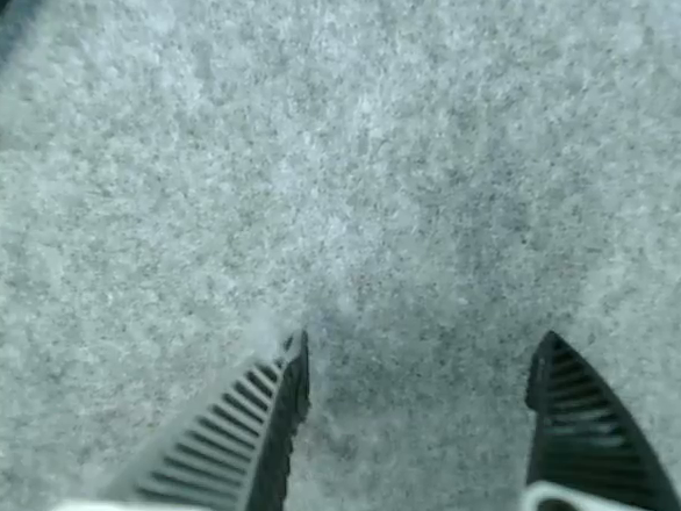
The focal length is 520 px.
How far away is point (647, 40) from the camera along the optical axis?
0.456ft

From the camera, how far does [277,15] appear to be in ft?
0.414

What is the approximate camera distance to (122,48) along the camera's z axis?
12.4 cm

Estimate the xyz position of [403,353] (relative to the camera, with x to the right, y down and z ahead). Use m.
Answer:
(0.019, 0.029, 0.155)

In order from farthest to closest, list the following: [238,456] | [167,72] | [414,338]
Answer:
[414,338], [167,72], [238,456]

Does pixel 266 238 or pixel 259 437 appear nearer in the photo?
pixel 259 437

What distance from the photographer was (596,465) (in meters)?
0.078

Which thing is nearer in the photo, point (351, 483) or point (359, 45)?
point (359, 45)

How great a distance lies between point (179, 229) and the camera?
0.136 meters

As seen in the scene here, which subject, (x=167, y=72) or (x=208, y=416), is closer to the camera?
(x=208, y=416)

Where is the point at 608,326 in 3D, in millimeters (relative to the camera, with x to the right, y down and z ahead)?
(83, 22, 161)

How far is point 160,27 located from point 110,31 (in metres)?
0.011

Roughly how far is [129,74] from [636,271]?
15.0 centimetres

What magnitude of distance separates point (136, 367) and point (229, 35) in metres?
0.090

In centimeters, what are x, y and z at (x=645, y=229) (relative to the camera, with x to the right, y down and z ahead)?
(8.9, -0.8, 15.3)

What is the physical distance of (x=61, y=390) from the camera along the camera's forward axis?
143 mm

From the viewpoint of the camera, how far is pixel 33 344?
0.139 m

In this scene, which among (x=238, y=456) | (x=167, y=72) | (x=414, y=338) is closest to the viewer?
(x=238, y=456)

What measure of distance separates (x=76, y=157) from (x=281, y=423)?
0.268 ft

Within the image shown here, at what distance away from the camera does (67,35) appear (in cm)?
12.2

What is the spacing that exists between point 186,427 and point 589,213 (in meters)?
0.122

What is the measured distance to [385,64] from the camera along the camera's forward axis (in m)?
0.132

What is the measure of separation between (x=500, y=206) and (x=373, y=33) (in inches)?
2.25
